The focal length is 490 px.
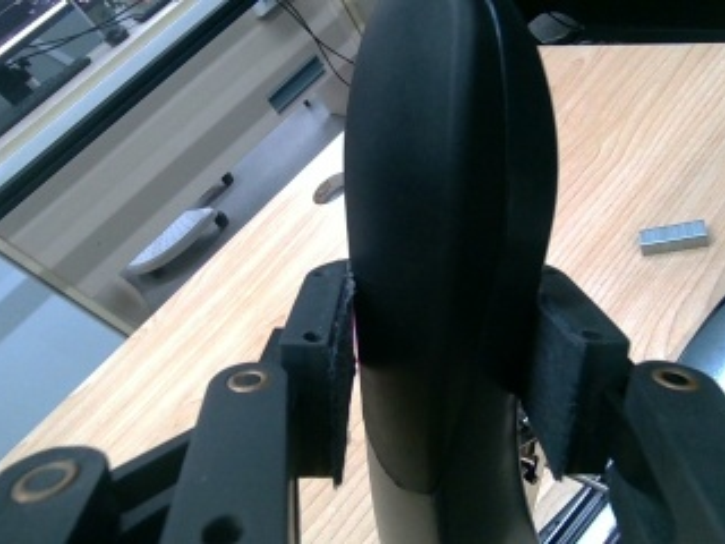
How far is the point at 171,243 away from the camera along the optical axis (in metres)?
1.943

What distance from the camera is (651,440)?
0.198 ft

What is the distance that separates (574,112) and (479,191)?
402mm

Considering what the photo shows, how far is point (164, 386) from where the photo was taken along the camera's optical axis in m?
0.469

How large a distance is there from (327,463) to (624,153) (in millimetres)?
362

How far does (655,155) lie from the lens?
1.105 feet

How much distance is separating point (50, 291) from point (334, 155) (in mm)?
1102

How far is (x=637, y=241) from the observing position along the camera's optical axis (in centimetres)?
30.2

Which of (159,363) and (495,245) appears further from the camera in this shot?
(159,363)

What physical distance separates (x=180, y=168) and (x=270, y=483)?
5.121 ft

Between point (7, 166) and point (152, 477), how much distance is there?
124.6 cm

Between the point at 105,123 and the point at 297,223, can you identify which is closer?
the point at 297,223

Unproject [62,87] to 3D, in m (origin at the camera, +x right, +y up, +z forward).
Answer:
(-0.859, 0.529, 1.429)

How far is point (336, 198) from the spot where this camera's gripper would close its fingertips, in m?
0.421

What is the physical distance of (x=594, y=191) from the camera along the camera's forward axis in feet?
1.134

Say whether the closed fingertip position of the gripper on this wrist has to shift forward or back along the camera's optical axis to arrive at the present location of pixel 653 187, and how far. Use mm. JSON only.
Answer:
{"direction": "forward", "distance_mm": 209}

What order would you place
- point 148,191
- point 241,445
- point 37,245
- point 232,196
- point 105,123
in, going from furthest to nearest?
1. point 232,196
2. point 148,191
3. point 37,245
4. point 105,123
5. point 241,445

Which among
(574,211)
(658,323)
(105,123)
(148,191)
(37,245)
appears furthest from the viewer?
(148,191)

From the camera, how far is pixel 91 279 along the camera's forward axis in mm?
1427

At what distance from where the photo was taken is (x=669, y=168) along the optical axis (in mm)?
323

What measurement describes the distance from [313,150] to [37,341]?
3.908ft

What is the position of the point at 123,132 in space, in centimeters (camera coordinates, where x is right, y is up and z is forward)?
(-64.8, 37.9, 135.2)

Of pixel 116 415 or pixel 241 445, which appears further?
pixel 116 415

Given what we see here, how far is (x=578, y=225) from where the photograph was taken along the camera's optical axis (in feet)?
1.096

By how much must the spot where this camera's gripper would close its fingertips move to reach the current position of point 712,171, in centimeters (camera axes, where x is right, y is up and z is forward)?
(21.1, 7.2, 19.2)

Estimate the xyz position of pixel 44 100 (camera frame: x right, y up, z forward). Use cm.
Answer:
(-89.9, 48.4, 141.1)

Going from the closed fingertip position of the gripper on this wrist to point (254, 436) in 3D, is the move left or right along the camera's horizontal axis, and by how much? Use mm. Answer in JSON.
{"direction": "left", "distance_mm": 26}
